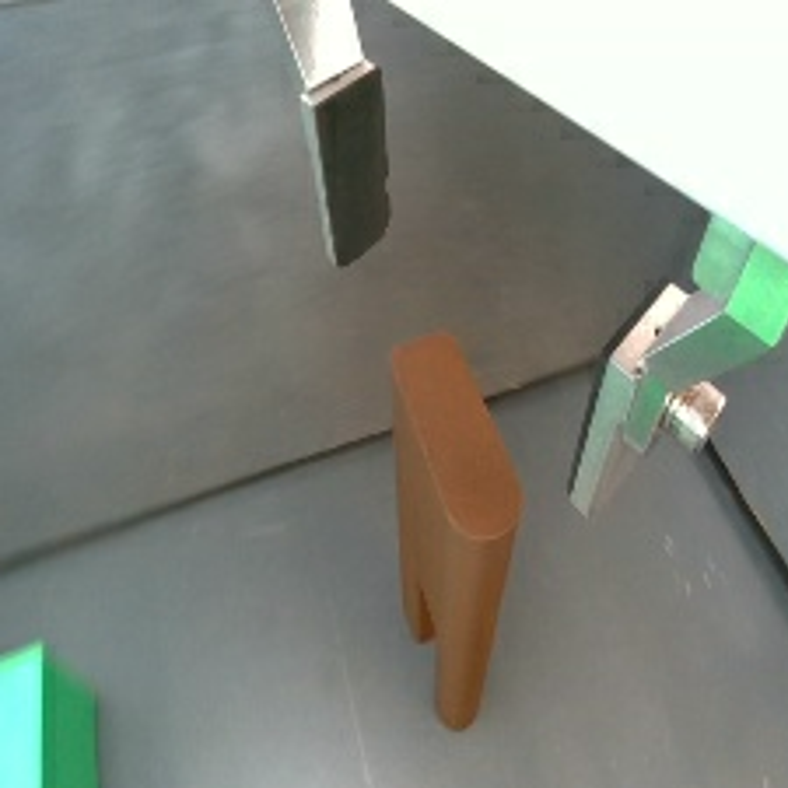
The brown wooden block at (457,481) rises 150 mm from the table.
